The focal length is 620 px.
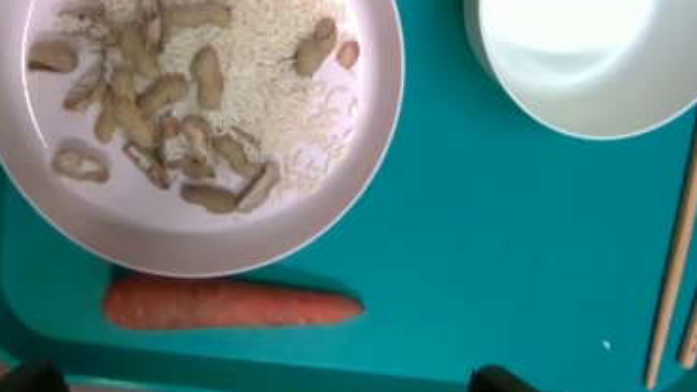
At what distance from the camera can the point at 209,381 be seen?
0.319 metres

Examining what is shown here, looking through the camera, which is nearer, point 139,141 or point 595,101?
point 139,141

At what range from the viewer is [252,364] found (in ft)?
1.082

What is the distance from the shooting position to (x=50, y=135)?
266 mm

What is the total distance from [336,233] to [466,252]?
7.1cm

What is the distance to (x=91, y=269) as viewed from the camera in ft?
0.974

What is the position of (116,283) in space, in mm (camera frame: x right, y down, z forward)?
(-110, 41, 282)

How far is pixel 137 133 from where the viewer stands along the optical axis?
0.868 ft

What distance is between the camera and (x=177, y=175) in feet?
0.935

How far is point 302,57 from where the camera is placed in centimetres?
27.5

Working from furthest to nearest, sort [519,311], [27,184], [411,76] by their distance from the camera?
[519,311], [411,76], [27,184]

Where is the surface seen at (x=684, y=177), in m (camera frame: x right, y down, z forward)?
(0.175, -0.011, 0.348)

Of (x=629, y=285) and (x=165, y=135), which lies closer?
(x=165, y=135)

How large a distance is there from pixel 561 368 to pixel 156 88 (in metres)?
0.272

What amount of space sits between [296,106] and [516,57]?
10.8 cm

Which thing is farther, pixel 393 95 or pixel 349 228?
pixel 349 228

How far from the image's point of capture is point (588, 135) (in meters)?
0.302

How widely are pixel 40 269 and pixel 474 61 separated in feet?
0.779

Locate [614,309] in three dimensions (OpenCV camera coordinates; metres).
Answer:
(0.145, 0.062, 0.364)

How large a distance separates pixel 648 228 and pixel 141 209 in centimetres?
26.8

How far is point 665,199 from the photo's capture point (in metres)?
0.350

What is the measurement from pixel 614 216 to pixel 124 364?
27.0cm

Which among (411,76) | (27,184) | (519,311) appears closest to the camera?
(27,184)
